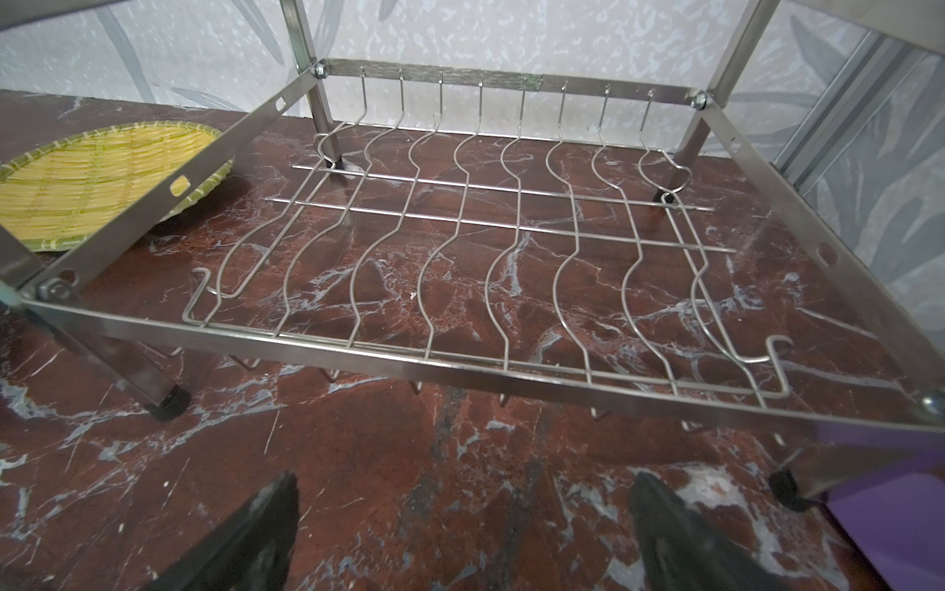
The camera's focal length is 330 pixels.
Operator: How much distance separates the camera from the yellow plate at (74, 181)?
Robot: 11.1 inches
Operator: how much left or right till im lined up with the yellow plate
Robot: Left: 12.8 inches
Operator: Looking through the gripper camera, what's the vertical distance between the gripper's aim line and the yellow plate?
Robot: Up: 1.7 inches
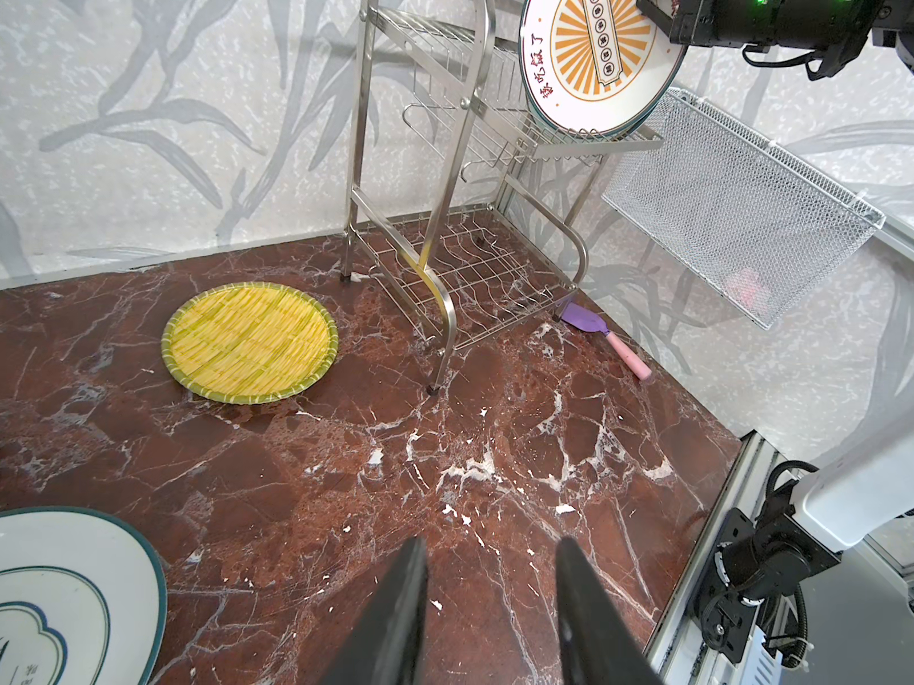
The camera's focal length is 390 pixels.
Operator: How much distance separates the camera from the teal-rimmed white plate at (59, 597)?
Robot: 11.3 inches
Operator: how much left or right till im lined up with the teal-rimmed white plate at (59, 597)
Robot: Left: 12.8 inches
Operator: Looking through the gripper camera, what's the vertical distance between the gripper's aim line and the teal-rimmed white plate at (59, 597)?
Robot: Down: 7.9 inches
